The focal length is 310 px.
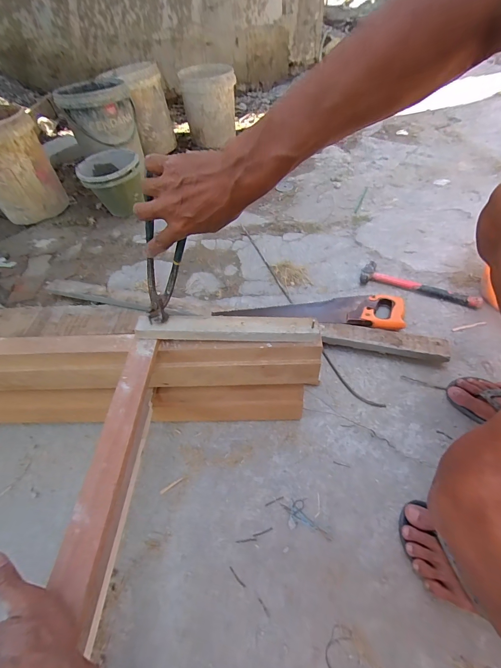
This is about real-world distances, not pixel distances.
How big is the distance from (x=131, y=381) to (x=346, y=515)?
0.435 meters

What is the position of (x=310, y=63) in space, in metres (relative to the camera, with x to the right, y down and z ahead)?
(0.384, -1.732, 1.984)

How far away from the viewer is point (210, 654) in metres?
0.447

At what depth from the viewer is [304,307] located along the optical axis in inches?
32.84

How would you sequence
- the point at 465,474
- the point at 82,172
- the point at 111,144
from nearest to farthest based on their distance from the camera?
the point at 465,474 → the point at 82,172 → the point at 111,144

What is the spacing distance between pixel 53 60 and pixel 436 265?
7.874 ft

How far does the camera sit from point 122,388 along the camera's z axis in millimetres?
454

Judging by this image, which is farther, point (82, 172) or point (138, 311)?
point (82, 172)

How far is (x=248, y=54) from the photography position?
6.457 feet

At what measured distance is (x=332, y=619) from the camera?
46.0 centimetres

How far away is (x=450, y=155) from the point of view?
1465 millimetres

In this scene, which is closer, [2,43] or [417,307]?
[417,307]

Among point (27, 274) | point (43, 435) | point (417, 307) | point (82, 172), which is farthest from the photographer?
point (82, 172)

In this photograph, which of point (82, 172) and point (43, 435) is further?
point (82, 172)

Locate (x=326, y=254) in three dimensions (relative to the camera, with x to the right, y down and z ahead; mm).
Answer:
(253, -265, 1031)

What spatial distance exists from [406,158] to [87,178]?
1428 mm

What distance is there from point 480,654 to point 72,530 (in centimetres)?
55.9

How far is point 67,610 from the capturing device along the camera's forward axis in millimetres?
285

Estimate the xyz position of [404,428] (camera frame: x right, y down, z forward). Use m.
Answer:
(0.315, 0.194, 0.634)

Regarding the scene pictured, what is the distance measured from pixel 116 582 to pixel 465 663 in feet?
1.701

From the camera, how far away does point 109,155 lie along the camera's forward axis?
121.0cm

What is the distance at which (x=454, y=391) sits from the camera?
0.644m

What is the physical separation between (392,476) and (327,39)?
253.3cm
